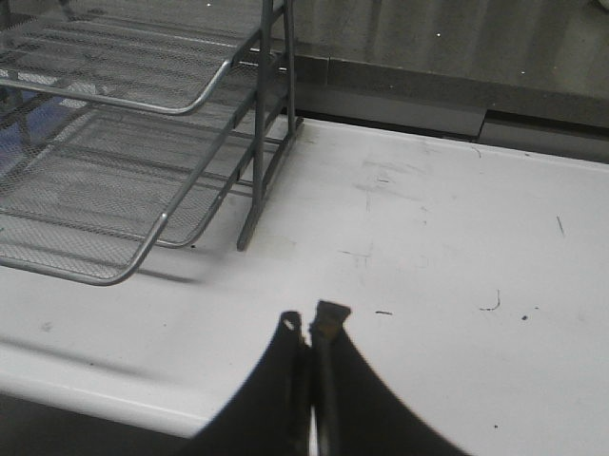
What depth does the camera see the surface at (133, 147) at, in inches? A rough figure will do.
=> Its depth is about 23 in.
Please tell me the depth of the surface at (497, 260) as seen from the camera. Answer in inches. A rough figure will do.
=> The surface at (497, 260) sits about 19 in away.
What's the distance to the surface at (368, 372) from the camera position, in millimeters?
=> Roughly 83 mm from the viewpoint.
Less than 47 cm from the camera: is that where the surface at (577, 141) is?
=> No
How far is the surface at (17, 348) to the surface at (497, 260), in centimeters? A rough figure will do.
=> approx 45 cm
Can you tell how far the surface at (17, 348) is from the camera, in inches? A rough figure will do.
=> It's about 15 in away.
